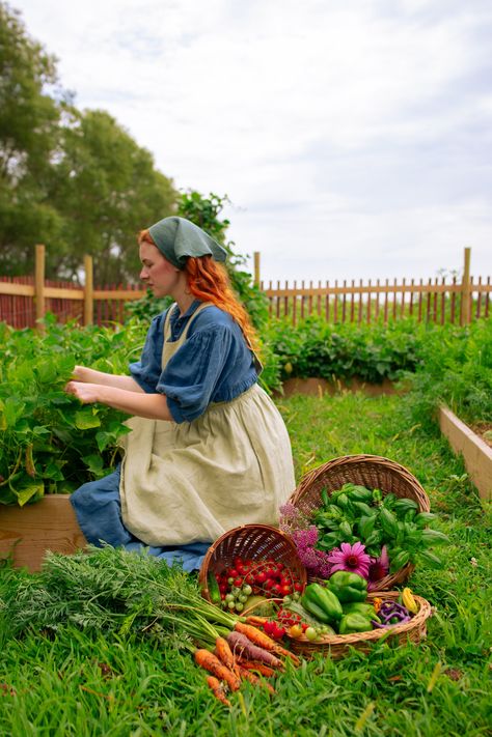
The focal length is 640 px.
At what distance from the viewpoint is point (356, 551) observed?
2355 millimetres

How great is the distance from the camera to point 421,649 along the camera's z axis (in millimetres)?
2035

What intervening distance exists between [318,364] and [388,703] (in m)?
6.07

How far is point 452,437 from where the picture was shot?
443 cm

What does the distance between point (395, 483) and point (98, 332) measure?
98.1 inches

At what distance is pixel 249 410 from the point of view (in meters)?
2.85

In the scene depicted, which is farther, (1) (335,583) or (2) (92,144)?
(2) (92,144)

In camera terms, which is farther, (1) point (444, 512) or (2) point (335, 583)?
(1) point (444, 512)

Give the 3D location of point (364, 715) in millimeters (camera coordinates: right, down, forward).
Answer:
(303, 886, 1639)

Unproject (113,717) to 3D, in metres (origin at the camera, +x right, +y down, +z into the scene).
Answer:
(-0.35, 0.92, 1.68)

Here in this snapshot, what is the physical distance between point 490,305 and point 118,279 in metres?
20.2

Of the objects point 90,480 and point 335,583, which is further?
point 90,480

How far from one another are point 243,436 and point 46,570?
3.17 ft

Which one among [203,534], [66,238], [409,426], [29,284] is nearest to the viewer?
[203,534]

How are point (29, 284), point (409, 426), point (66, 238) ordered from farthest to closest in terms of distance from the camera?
1. point (66, 238)
2. point (29, 284)
3. point (409, 426)

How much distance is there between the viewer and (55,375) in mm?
2811

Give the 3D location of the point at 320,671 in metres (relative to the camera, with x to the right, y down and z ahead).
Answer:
(0.22, 0.90, 1.90)

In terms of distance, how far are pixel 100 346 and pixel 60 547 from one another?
150 centimetres

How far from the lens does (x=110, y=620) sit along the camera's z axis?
6.81 feet

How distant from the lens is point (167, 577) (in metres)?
2.24

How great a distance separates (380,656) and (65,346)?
2.81m

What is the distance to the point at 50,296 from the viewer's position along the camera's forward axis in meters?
12.6

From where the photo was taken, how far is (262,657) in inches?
75.3
